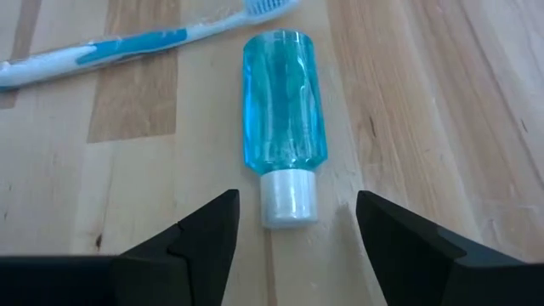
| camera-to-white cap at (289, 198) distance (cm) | 10.3 |
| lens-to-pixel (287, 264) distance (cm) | 11.5 |
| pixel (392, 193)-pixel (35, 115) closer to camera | pixel (392, 193) |
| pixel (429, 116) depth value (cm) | 13.4 |
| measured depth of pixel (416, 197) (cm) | 12.1 |
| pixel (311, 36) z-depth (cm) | 15.4 |
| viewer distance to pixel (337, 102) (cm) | 13.9 |
